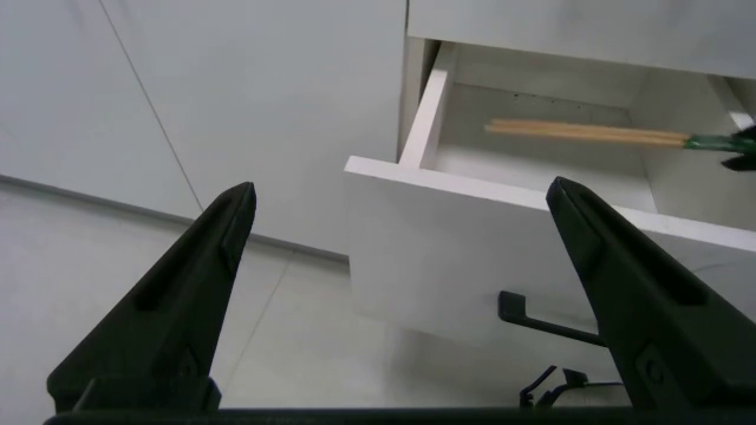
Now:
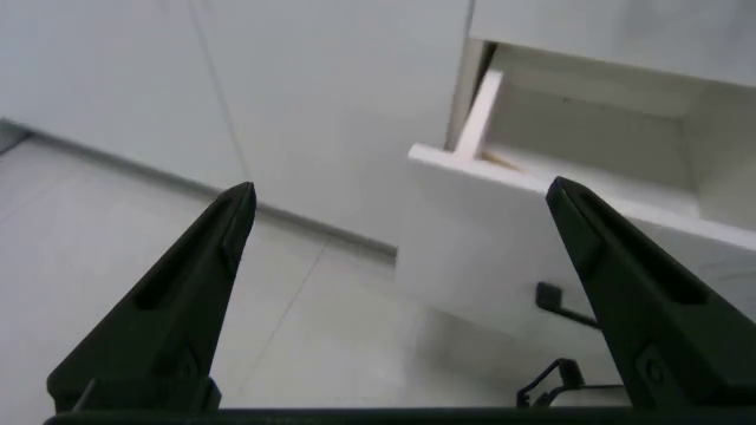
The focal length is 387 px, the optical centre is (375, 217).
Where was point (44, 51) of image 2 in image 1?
out of view
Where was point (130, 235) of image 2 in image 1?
[72, 272]
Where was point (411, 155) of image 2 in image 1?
[347, 168]
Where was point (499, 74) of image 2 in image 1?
[443, 74]
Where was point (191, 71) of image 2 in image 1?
[119, 91]
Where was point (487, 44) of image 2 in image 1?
[430, 42]
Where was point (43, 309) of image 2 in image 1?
out of view
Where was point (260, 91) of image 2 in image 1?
[196, 108]
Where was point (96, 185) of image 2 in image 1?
[30, 221]
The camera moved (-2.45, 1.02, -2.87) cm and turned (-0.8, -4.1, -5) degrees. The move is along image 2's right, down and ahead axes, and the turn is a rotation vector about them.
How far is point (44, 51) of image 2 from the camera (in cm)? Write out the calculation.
In image 1: out of view, so can't triangulate
Depth by eye ~ 75.0 cm
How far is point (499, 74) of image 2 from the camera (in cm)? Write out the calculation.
In image 1: (443, 74)
Lens distortion: small
With the camera's turn undone = (443, 74) rotated by (0.8, 4.1, 5) degrees = (485, 73)
Disparity in x = 485 - 499 = -14 px
Pixels from centre = 485 - 375 = 110 px
Depth = (focal length * move right - pixels from centre * move ahead) / disparity = (387 * (-2.45) - 110 * (-2.87)) / (-14) = (-948.15 - (-315.7)) / (-14) = -632.45 / (-14) = 45.2 cm
